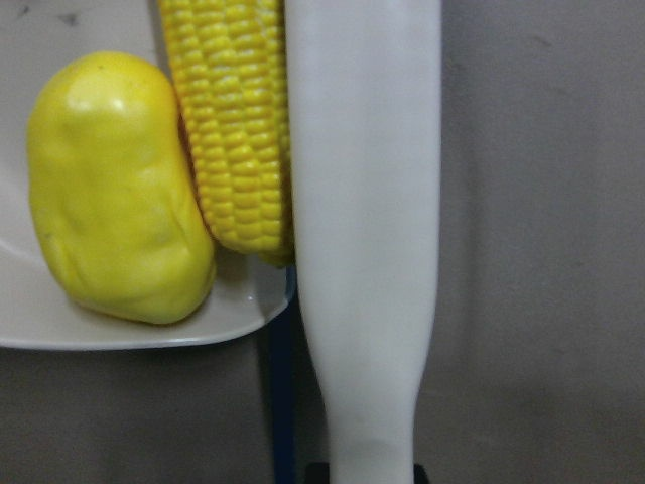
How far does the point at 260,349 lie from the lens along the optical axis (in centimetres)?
21.0

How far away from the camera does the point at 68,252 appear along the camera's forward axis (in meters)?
0.153

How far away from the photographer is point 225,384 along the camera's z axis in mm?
215

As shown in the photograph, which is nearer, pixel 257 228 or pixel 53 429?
pixel 257 228

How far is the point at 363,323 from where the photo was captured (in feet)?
0.369

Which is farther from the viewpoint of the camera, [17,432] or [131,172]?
[17,432]

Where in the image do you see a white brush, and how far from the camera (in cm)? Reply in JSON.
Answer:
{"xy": [363, 232], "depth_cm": 10.9}

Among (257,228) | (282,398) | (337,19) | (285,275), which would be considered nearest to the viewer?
(337,19)

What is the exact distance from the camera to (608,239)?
19.7 centimetres

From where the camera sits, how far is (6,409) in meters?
0.222

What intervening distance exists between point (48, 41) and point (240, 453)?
196mm

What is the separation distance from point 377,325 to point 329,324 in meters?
0.012

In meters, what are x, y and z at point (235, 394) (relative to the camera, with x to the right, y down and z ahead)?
(-0.041, 0.071, 0.215)

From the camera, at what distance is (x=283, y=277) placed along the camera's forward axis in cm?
18.8

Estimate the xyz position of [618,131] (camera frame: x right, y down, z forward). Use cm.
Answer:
(11.9, -4.4, 18.8)

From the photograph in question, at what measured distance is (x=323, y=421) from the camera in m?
0.217

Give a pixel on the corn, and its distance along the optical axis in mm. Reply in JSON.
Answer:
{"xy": [230, 121], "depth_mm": 134}

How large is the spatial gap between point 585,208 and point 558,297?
1.58 inches

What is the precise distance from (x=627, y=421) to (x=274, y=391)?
16.4cm
